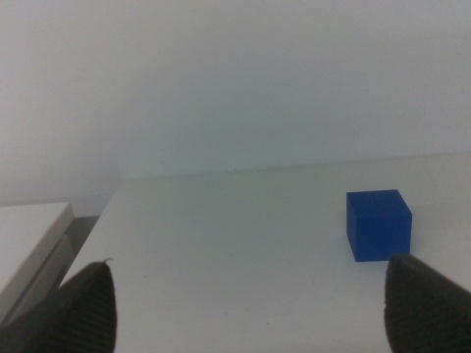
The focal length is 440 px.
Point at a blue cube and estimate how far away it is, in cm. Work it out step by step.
Location: (380, 225)
Edge pixels: (379, 190), (379, 260)
Apparent size = 260 - 190 = 70 px
Real size: about 6.7 cm
Distance from the camera = focal length * real size / apparent size = 440 * 6.7 / 70 = 42.1 cm
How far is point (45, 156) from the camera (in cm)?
64.3
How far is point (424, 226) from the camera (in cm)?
46.9
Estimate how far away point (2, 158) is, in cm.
64.7
